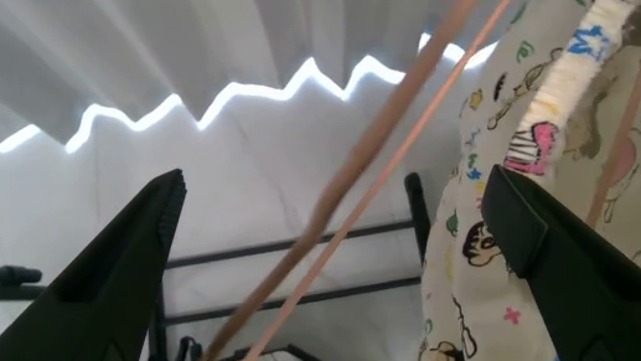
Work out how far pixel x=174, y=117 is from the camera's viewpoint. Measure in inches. 44.7 inches.
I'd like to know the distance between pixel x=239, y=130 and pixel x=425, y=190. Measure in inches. 21.2 inches.
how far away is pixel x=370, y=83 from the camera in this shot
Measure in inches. 45.3 inches.
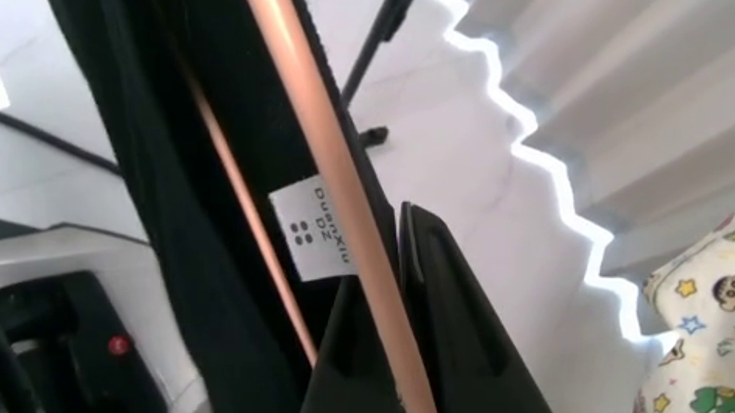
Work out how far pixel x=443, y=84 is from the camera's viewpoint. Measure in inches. 56.3 inches.
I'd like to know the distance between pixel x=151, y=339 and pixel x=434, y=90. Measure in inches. 38.7 inches.
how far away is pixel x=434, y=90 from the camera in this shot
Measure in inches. 55.8 inches.
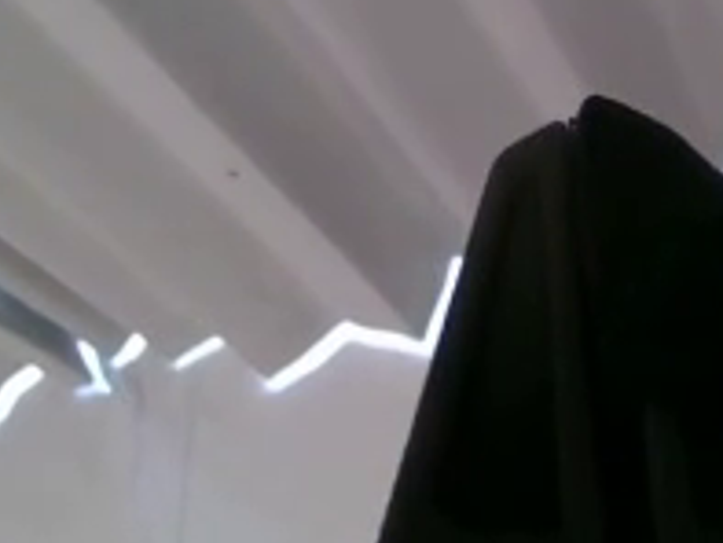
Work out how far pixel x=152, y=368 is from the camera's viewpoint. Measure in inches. 65.7 inches.
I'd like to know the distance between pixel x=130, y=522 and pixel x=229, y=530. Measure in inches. 5.9 inches.
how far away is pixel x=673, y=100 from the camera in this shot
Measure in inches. 50.2 inches.
